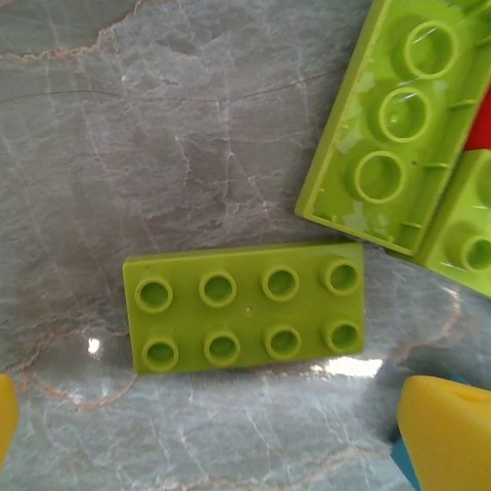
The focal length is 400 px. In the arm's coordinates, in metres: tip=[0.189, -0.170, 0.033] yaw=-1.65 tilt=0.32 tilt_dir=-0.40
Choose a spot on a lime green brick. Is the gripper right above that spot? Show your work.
Lime green brick: pixel (246, 320)
Going straight down, the gripper lands at: (202, 370)
Offset right in the picture ≈ 0.012 m
Offset up in the picture ≈ 0.013 m
Picture right, in the arm's axes = (cos(yaw), sin(yaw)) = (cos(-1.65), sin(-1.65)) = (-0.079, -0.997)
Picture up, in the arm's axes = (-sin(yaw), cos(yaw)) = (0.997, -0.079)
Move = offset right × picture right + offset up × picture up = 0.012 × (-0.079, -0.997) + 0.013 × (0.997, -0.079) = (0.012, -0.013) m
New position = tip + move = (0.189, -0.170) + (0.012, -0.013) = (0.201, -0.183) m
Distance to move = √(0.012² + (-0.013)²) = 0.018 m
Lined up (within 0.02 m)? 0.018 < 0.02, so yes
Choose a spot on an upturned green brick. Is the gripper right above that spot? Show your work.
Upturned green brick: pixel (411, 113)
Going straight down, the gripper lands at: (202, 370)
Offset right in the picture ≈ 0.055 m
Offset up in the picture ≈ 0.066 m
Picture right, in the arm's axes = (cos(yaw), sin(yaw)) = (cos(-1.65), sin(-1.65)) = (-0.079, -0.997)
Picture up, in the arm's axes = (-sin(yaw), cos(yaw)) = (0.997, -0.079)
Move = offset right × picture right + offset up × picture up = 0.055 × (-0.079, -0.997) + 0.066 × (0.997, -0.079) = (0.061, -0.060) m
New position = tip + move = (0.189, -0.170) + (0.061, -0.060) = (0.250, -0.230) m
Distance to move = √(0.061² + (-0.060)²) = 0.086 m
Lined up (within 0.02 m)? 0.086 ≥ 0.02, so no
